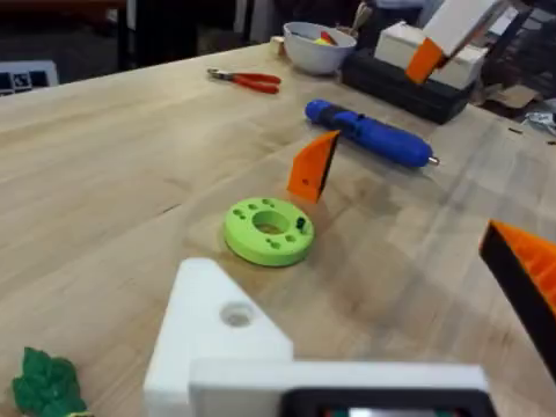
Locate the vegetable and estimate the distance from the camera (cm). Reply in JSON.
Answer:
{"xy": [48, 382], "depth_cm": 25.5}

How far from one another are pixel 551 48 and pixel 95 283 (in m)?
1.812

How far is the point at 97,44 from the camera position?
3.298 metres

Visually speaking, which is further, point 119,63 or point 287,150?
point 119,63

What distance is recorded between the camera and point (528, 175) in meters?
0.674

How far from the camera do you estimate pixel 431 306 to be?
393 millimetres

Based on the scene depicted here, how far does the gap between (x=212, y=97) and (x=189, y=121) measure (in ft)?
0.335

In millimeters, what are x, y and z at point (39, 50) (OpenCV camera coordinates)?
(-1644, -1093, 2975)

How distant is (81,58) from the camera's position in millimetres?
3005

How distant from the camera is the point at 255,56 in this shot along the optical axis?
0.907 m

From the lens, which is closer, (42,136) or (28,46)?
(42,136)

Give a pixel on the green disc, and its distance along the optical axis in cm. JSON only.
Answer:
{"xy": [268, 229], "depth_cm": 43.6}

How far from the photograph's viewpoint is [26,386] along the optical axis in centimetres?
25.3

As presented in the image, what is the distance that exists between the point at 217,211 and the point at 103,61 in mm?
3023

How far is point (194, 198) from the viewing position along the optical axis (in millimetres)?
462

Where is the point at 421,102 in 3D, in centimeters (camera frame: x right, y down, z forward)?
(26.6, -19.7, 77.8)

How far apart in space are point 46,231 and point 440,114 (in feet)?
2.168

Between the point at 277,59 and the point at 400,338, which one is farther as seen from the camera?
the point at 277,59

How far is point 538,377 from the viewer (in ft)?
1.142
